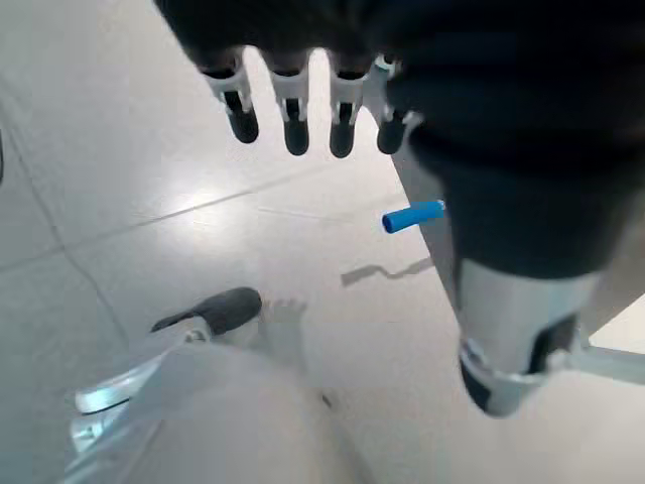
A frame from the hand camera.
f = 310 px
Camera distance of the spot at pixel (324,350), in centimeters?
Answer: 67.9
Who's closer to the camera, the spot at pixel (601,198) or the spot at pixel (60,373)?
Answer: spot at pixel (601,198)
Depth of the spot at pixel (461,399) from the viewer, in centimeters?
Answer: 86.4
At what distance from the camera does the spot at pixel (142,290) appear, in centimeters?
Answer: 53.9
